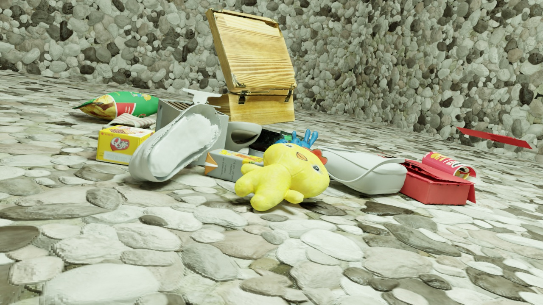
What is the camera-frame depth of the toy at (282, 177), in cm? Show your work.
Opposite edges: (234, 189), (326, 169)
True size across the line of sight ≈ 17.0 cm
Size in pixels = √((326 - 234)² + (189 - 169)²) = 94 px
Focal length ≈ 390 px
Depth = focal length × true size / size in pixels = 390 × 17.0 / 94 = 70.5 cm
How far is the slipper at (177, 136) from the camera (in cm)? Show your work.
Opposite edges: (132, 177), (217, 115)
True size across the line of sight ≈ 20.1 cm
Size in pixels = √((217 - 132)² + (177 - 115)²) = 105 px
Depth = focal length × true size / size in pixels = 390 × 20.1 / 105 = 74.7 cm
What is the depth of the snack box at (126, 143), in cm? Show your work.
Opposite edges: (98, 132), (154, 132)
True size across the line of sight ≈ 11.4 cm
Size in pixels = 154 - 98 = 56 px
Depth = focal length × true size / size in pixels = 390 × 11.4 / 56 = 79.4 cm
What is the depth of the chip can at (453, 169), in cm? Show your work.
Opposite edges: (424, 155), (478, 176)
True size across the line of sight ≈ 17.6 cm
Size in pixels = √((478 - 424)² + (176 - 155)²) = 58 px
Depth = focal length × true size / size in pixels = 390 × 17.6 / 58 = 118.3 cm
